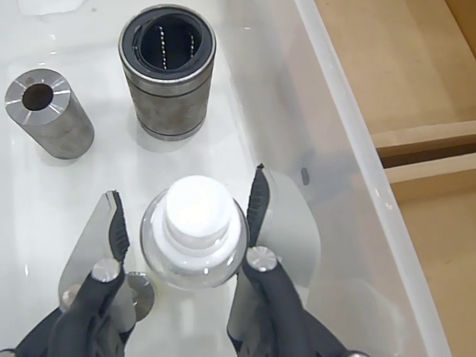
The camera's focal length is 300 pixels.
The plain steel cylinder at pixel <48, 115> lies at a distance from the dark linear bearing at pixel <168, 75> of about 72 millimetres.
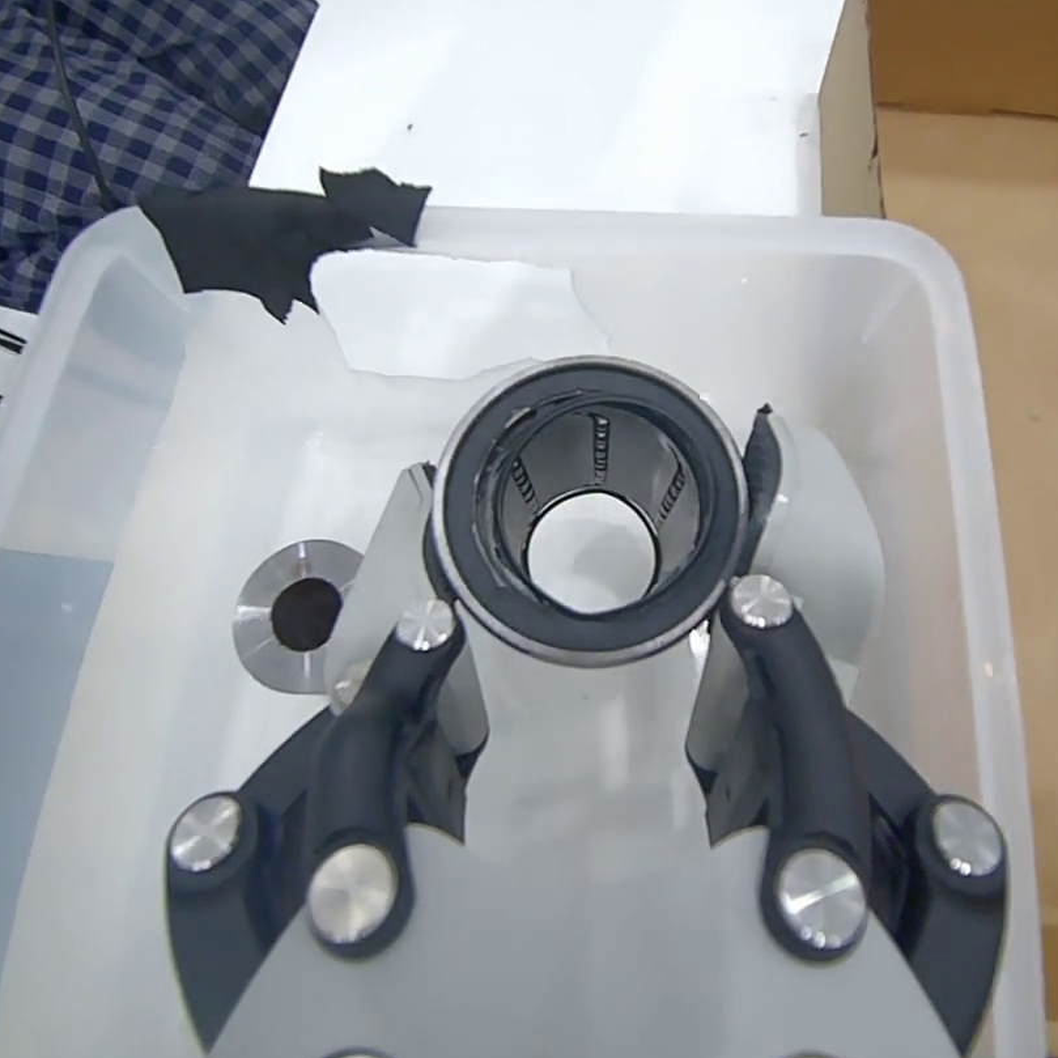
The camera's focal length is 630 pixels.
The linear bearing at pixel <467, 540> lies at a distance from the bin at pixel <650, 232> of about 77 millimetres.
